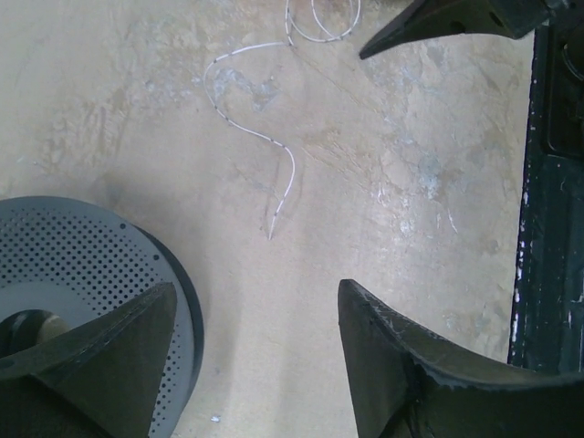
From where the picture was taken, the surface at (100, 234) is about 10 in away.
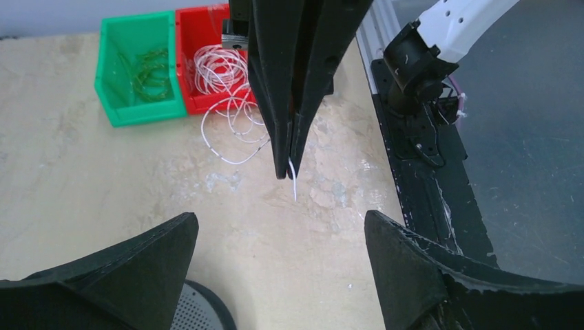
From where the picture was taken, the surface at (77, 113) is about 20 in away.
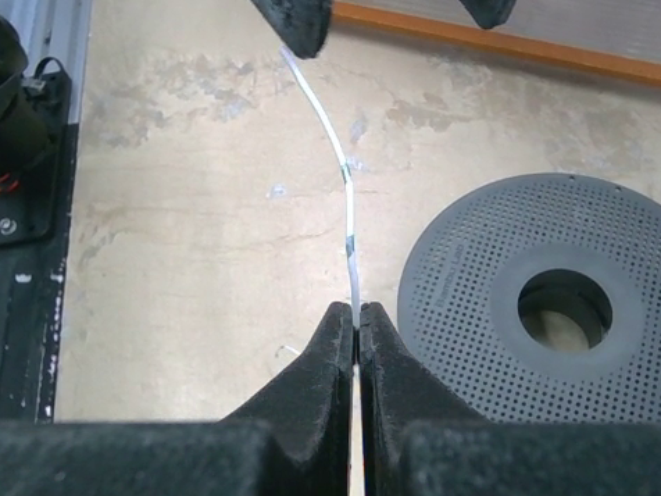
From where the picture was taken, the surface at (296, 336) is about 17 in away.
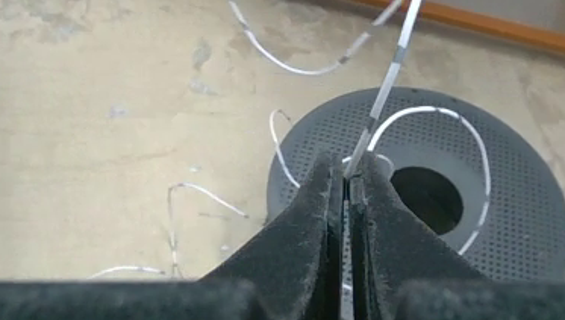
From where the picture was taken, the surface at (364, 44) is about 24 in away.
